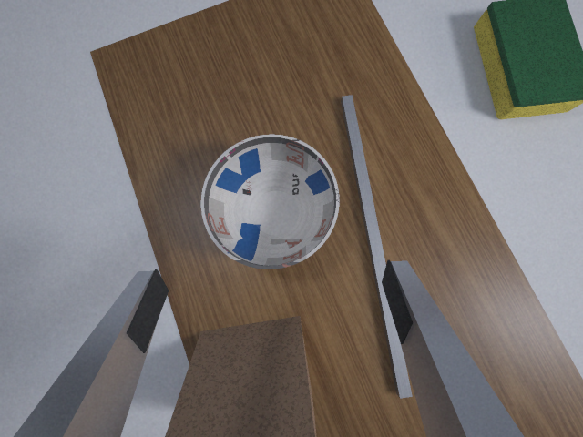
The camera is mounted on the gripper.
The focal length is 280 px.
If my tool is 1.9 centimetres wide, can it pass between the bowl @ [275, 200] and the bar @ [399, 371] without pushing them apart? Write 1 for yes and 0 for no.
1
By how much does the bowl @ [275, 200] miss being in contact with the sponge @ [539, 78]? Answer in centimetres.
approximately 16.2 centimetres
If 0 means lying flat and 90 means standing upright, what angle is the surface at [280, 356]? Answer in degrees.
approximately 59°
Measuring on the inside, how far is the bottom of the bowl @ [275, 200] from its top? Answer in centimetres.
approximately 4.6 centimetres
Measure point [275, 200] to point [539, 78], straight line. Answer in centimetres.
approximately 22.9 centimetres
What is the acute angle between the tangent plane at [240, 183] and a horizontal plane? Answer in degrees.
approximately 53°
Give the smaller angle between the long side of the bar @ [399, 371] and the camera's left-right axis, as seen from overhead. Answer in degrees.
approximately 82°
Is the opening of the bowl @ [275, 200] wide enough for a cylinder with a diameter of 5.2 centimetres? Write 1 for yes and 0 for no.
1
